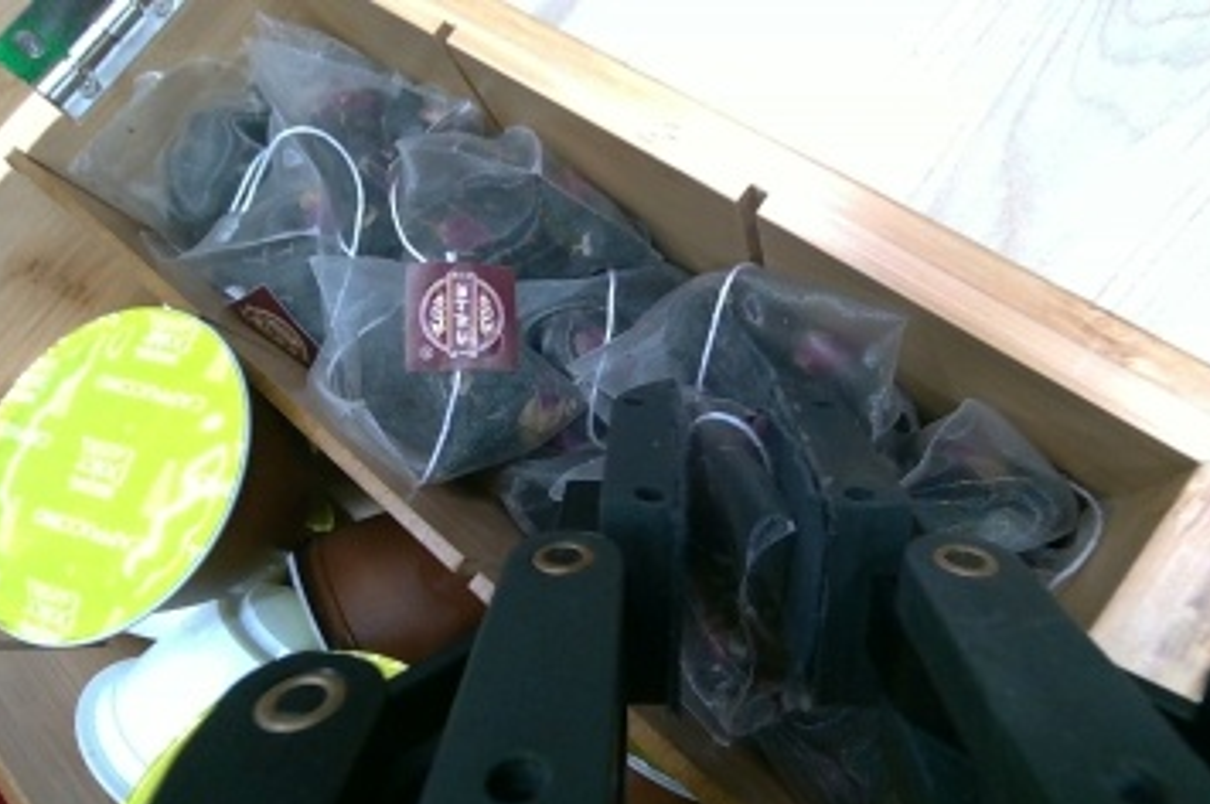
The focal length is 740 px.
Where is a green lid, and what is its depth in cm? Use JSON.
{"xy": [100, 468], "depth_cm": 11.3}
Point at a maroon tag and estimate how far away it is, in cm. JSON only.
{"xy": [461, 318], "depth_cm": 13.5}
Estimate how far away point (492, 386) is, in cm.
13.5
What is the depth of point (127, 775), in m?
0.127
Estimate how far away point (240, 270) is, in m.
0.147
